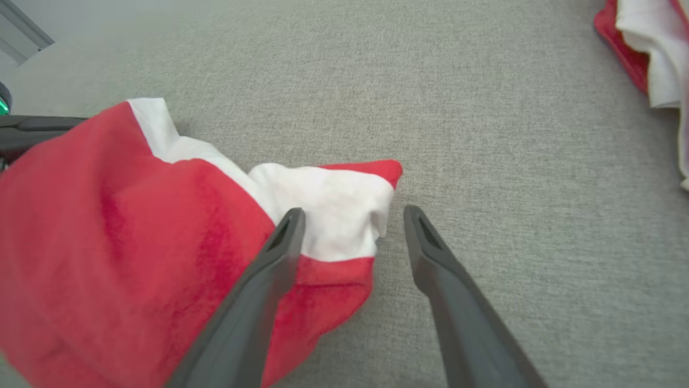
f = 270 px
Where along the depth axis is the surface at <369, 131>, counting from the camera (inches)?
The camera is 6.2 inches from the surface at <369, 131>.
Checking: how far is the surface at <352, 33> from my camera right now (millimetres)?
Approximately 210 millimetres.
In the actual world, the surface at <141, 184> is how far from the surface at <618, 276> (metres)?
It comes to 0.209 metres.
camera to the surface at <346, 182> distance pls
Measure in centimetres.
Looks like 10.6 centimetres.
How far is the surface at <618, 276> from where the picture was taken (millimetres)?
The camera is 102 millimetres from the surface at <618, 276>.
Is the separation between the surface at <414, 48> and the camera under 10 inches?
Yep
